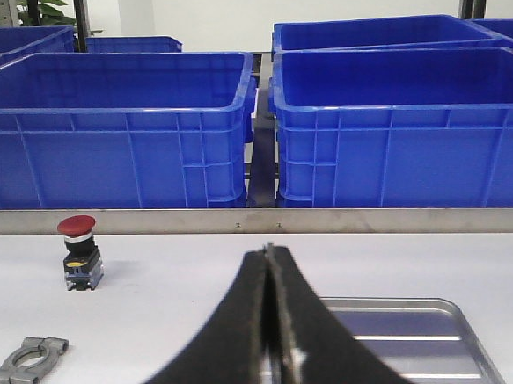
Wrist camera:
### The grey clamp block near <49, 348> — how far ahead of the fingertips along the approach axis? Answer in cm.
20.1 centimeters

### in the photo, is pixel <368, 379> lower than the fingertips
yes

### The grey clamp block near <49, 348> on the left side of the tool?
yes

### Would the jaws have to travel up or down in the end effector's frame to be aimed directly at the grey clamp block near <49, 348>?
down

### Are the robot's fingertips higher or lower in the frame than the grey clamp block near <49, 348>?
higher

